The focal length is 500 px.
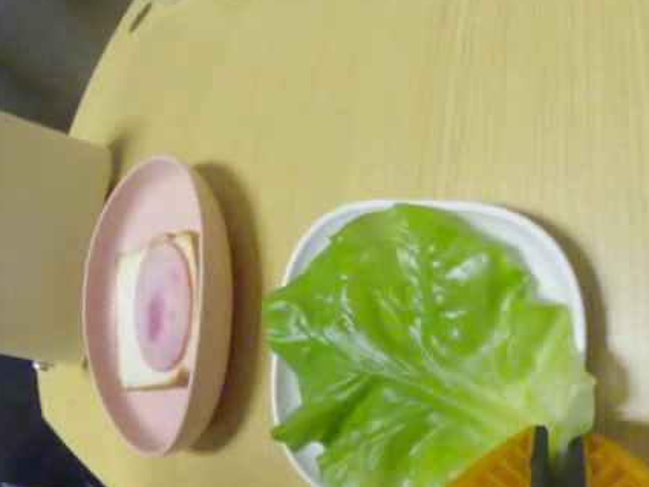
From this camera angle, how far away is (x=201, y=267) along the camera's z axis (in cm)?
25.6

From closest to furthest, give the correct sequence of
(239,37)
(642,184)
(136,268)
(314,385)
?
(642,184), (314,385), (136,268), (239,37)

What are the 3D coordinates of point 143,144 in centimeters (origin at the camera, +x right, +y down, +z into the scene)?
(-18.8, -10.2, 46.5)

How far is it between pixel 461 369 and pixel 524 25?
0.17m

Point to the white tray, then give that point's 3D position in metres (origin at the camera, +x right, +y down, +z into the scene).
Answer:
[533, 236], at (0.067, -0.003, 0.152)

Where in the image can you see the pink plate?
(150, 424)

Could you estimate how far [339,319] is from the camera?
186mm

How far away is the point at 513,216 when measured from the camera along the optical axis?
157 millimetres

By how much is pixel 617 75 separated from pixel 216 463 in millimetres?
316

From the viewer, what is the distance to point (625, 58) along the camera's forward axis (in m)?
0.15

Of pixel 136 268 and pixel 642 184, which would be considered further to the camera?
pixel 136 268

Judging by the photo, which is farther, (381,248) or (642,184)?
(381,248)

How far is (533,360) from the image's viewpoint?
0.14m

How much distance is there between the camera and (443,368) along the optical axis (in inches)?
6.36

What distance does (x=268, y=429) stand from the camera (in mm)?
249

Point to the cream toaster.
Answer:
(19,233)

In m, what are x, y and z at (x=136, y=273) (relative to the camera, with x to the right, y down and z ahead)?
(-0.136, 0.022, 0.336)

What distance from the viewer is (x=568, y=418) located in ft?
0.41

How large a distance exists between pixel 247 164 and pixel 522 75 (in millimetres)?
180

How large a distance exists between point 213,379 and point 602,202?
215 mm
